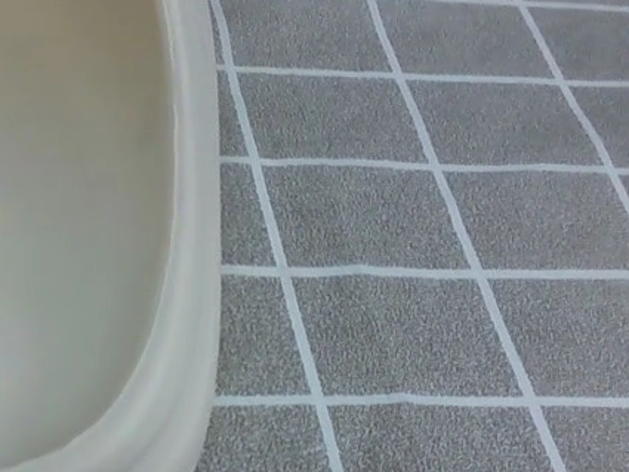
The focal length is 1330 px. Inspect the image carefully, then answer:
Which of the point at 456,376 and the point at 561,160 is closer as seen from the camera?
the point at 456,376

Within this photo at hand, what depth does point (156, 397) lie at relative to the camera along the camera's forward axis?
223 mm

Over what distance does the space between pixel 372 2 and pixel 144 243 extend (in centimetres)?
16.6

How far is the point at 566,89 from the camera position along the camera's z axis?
0.389 metres

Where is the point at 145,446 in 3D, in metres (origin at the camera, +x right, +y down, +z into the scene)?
(-0.028, 0.035, 0.222)

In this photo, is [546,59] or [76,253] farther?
[546,59]

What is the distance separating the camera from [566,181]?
1.167ft

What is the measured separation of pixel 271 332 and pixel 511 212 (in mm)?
82

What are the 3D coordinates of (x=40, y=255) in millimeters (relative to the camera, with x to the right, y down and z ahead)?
(-54, 4, 262)

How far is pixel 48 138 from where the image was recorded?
291mm

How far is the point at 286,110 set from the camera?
35.2 cm

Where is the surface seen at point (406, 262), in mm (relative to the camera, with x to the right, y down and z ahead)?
(21, 6, 317)

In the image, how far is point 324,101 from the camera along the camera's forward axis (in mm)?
360

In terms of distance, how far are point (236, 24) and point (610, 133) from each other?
105 mm

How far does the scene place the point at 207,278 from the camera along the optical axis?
0.256 metres

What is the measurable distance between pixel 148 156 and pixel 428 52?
0.447ft

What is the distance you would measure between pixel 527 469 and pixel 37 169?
0.391 feet

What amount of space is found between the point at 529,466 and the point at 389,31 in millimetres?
157

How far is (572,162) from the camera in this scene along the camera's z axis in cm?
36.3

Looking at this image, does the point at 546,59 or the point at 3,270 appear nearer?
the point at 3,270

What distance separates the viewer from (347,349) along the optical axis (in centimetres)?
28.9
